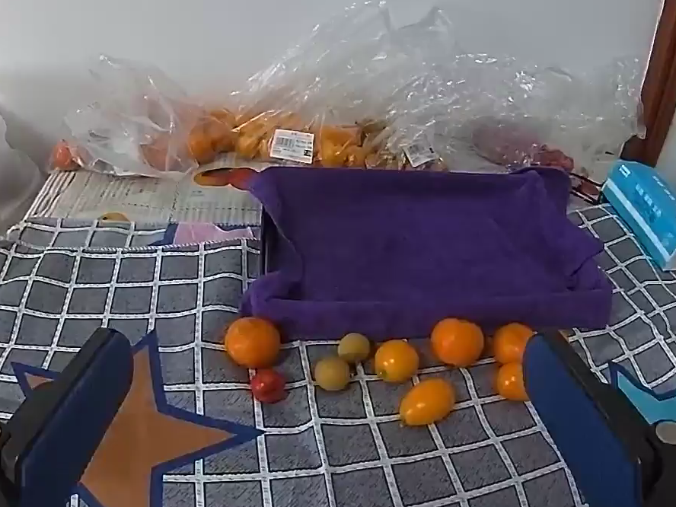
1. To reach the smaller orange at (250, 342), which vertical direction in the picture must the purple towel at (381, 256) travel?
down
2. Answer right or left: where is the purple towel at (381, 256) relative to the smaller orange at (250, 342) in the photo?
right
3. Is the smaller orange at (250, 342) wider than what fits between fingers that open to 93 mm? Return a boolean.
false
